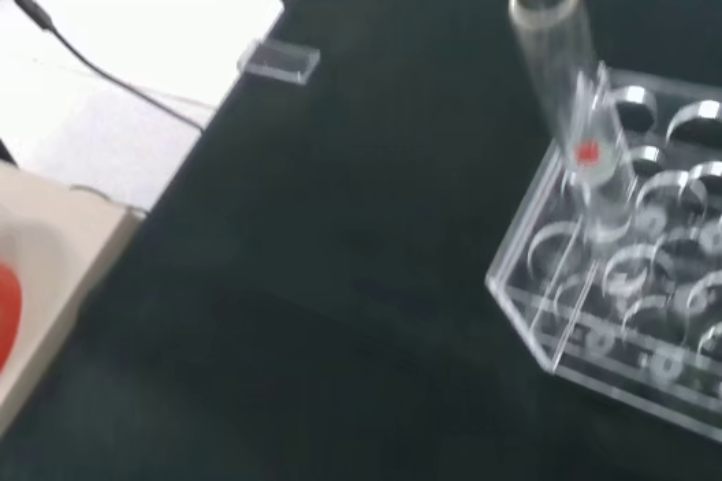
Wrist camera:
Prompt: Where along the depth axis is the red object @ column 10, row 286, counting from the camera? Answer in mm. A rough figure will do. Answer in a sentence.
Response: That's 410 millimetres.

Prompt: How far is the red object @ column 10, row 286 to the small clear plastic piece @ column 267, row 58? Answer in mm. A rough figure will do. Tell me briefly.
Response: Estimated: 168 millimetres.

